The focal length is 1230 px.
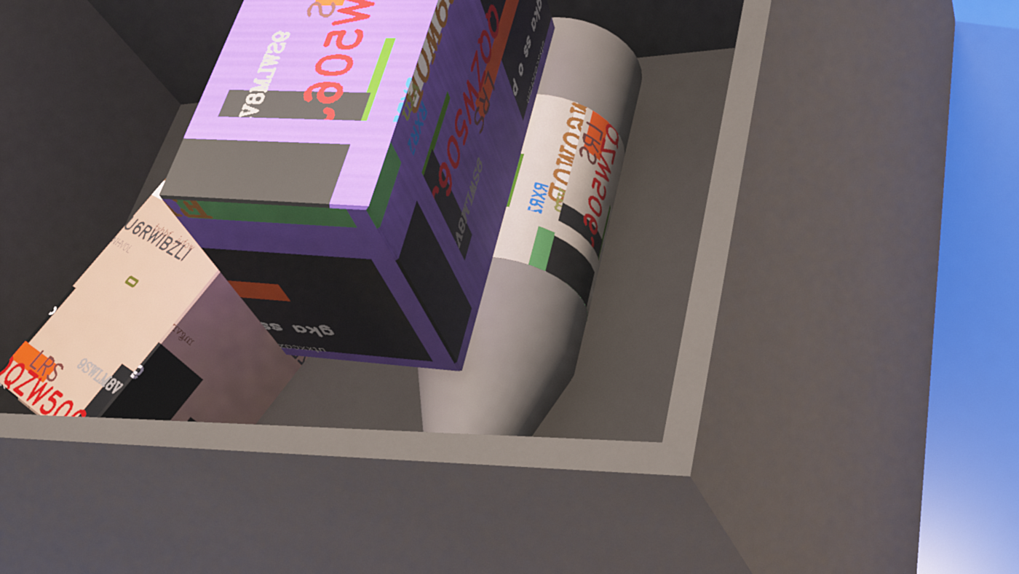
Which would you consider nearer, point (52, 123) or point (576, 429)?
point (576, 429)

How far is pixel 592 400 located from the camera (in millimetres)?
458

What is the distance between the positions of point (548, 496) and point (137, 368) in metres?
0.298

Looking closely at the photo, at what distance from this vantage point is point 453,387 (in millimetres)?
421

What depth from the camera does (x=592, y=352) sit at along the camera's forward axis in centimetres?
47.0

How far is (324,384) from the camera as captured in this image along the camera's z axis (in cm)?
51.4

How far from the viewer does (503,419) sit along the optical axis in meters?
0.420

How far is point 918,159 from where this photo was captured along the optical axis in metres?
0.396

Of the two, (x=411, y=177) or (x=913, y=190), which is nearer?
(x=411, y=177)

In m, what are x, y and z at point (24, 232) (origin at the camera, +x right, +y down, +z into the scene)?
(-0.224, -0.025, 0.568)

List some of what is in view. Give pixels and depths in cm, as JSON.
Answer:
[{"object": "box", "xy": [362, 167], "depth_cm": 34.3}]

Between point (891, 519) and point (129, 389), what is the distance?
0.911 feet

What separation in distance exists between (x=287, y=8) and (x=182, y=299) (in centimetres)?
13.9

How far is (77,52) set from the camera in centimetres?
59.8

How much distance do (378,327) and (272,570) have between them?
0.407 ft

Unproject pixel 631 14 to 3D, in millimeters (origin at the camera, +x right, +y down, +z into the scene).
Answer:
(52, -116, 526)

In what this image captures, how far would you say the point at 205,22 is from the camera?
1.962ft

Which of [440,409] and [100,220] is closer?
[440,409]
